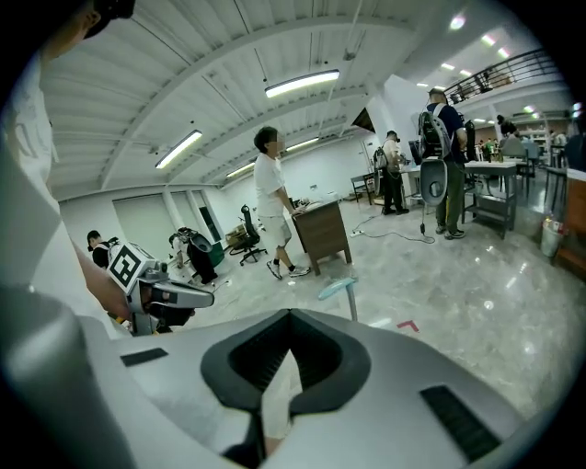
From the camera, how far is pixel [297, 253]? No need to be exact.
Roughly 8 feet
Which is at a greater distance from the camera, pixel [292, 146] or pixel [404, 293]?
Pixel [292, 146]
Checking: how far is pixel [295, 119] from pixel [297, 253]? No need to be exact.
Roughly 11 feet
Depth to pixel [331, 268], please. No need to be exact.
Roughly 5 feet
